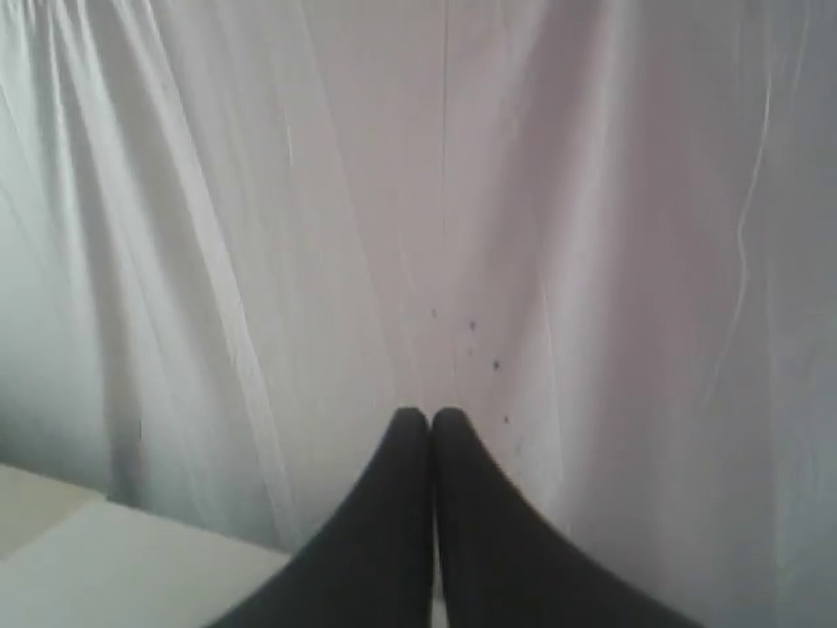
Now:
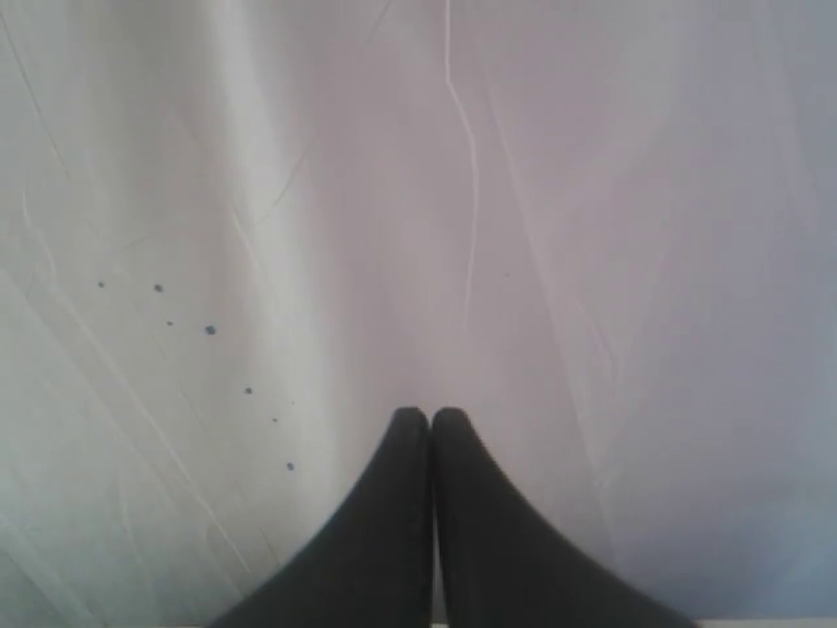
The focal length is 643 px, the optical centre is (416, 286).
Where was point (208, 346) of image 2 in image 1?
[490, 374]
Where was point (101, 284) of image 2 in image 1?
[434, 312]
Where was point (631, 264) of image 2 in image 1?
out of view
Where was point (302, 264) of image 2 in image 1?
[585, 337]
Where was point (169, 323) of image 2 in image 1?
[468, 351]
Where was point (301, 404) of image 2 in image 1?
[544, 438]
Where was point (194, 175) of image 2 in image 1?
[529, 259]
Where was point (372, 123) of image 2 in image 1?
[674, 257]
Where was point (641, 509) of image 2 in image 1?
out of view
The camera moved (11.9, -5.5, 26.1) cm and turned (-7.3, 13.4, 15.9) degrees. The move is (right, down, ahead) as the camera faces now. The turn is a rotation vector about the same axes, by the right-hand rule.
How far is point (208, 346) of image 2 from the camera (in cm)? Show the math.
Match in image 1: (490, 374)
Lens distortion: small
Without the rotation = (490, 374) rotated by (7.3, -13.4, -15.9) degrees = (350, 289)
Disparity in x = 350 - 208 = 142 px
Pixels from centre = 350 - 416 = -66 px
Depth = (focal length * move right - pixels from centre * move ahead) / disparity = (643 * 11.9 - (-66) * 26.1) / 142 = (7651.7 - (-1722.6)) / 142 = 9374.3 / 142 = 66.0 cm
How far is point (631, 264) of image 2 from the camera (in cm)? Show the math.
Match in image 1: out of view, so can't triangulate
Estimated depth ≈ 50.7 cm
